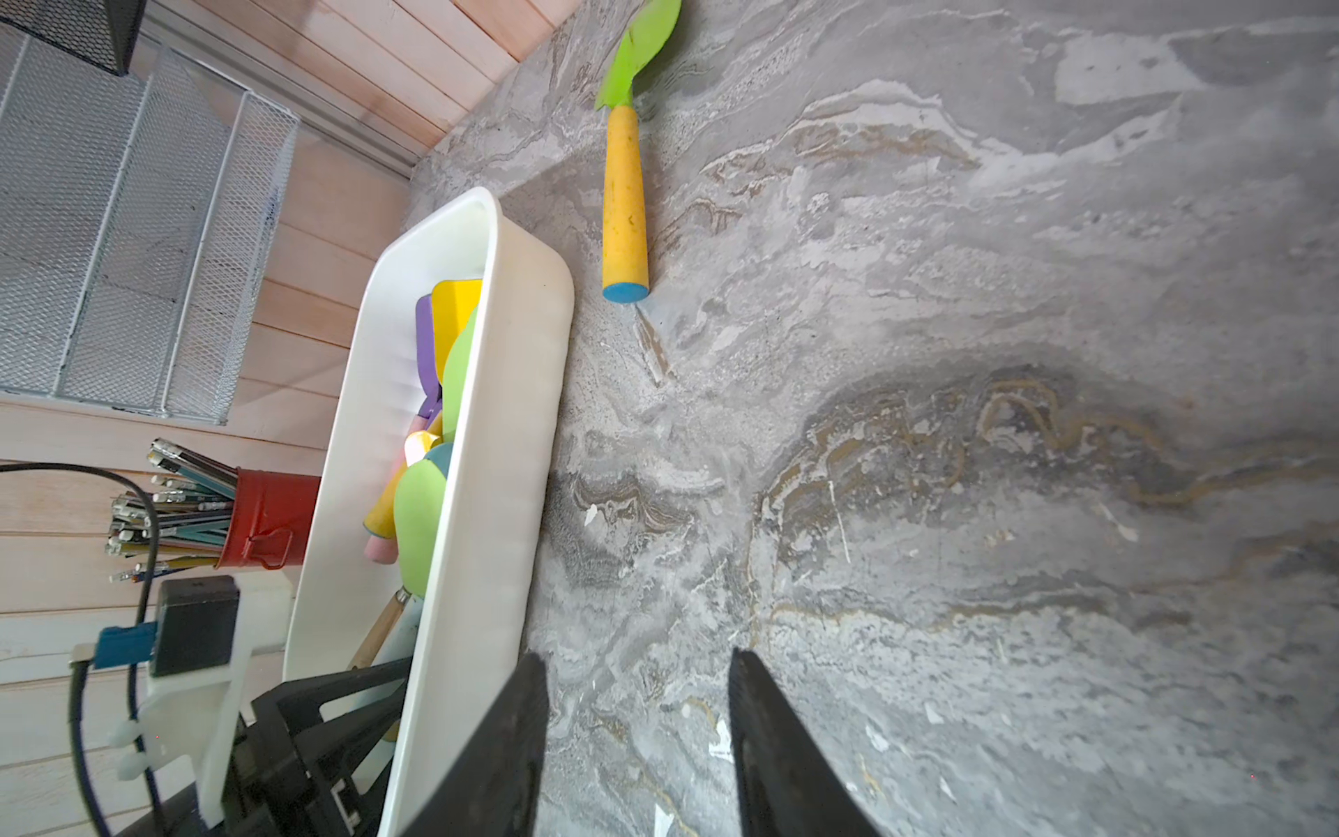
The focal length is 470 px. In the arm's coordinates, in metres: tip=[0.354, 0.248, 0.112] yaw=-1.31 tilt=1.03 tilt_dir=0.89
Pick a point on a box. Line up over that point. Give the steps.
Box: pixel (493, 434)
Going straight down, the gripper lands at: (842, 636)
Error right in the image ≈ -0.147 m
Error up in the image ≈ 0.082 m
Image right, in the arm's axes = (cos(yaw), sin(yaw)) = (cos(-1.31), sin(-1.31)) = (0.258, -0.966)
Image up, in the arm's axes = (-sin(yaw), cos(yaw)) = (0.966, 0.258)
Move = error right * image right + error up * image up = -0.147 * (0.258, -0.966) + 0.082 * (0.966, 0.258) = (0.041, 0.163) m
New position = tip + move = (0.354, 0.248) + (0.041, 0.163) = (0.395, 0.411) m
Distance to move = sqrt(0.041^2 + 0.163^2) = 0.168 m
Lined up before the move (within 0.02 m)? 0.168 >= 0.02, so no
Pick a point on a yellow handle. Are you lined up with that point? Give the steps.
Yellow handle: pixel (625, 197)
Going straight down, the gripper lands at: (842, 636)
Error right in the image ≈ -0.079 m
Error up in the image ≈ 0.196 m
Image right, in the arm's axes = (cos(yaw), sin(yaw)) = (cos(-1.31), sin(-1.31)) = (0.258, -0.966)
Image up, in the arm's axes = (-sin(yaw), cos(yaw)) = (0.966, 0.258)
Move = error right * image right + error up * image up = -0.079 * (0.258, -0.966) + 0.196 * (0.966, 0.258) = (0.169, 0.127) m
New position = tip + move = (0.354, 0.248) + (0.169, 0.127) = (0.523, 0.375) m
Distance to move = sqrt(0.169^2 + 0.127^2) = 0.211 m
Lined up (within 0.02 m)? 0.211 >= 0.02, so no
